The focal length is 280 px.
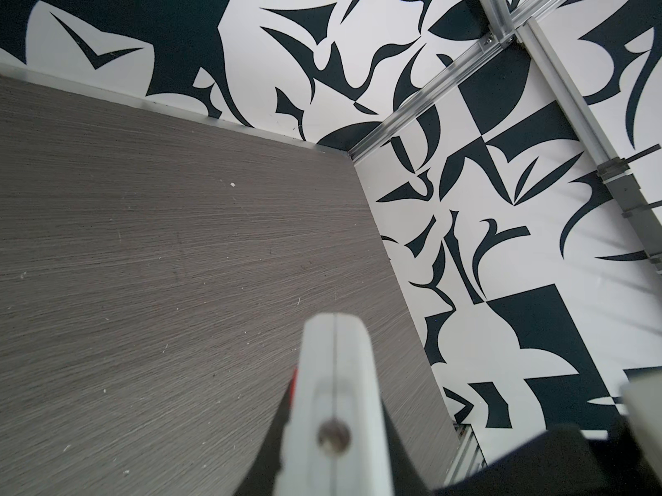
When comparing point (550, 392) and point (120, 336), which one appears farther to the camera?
point (550, 392)

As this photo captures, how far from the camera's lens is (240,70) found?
0.442 m

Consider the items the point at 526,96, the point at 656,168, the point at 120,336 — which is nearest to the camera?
the point at 120,336

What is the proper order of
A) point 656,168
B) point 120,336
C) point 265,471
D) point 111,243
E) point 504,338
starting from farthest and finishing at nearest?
1. point 504,338
2. point 656,168
3. point 111,243
4. point 120,336
5. point 265,471

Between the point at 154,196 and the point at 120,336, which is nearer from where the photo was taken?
the point at 120,336

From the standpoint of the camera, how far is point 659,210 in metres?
0.460

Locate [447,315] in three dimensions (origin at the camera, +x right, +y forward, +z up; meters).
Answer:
(0.293, 0.706, -0.158)

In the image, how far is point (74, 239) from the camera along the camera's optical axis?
0.289m

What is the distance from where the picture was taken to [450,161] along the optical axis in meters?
0.665

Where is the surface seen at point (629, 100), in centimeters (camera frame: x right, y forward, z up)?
(51.3, 47.2, 23.8)

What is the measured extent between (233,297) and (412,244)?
508 millimetres

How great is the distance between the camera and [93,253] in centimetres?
29.6

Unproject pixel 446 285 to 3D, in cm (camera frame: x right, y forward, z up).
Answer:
(28.9, 70.2, -8.7)

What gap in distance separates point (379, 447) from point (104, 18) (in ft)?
1.545

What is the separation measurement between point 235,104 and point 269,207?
189 millimetres

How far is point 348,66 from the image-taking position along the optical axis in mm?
523

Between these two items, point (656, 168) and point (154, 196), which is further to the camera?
point (656, 168)

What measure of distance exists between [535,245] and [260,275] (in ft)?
1.813

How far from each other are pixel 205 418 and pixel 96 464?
3.69 inches

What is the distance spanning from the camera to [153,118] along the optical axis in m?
0.396

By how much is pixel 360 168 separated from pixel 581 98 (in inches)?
19.41

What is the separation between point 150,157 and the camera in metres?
0.375

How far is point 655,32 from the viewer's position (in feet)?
1.456
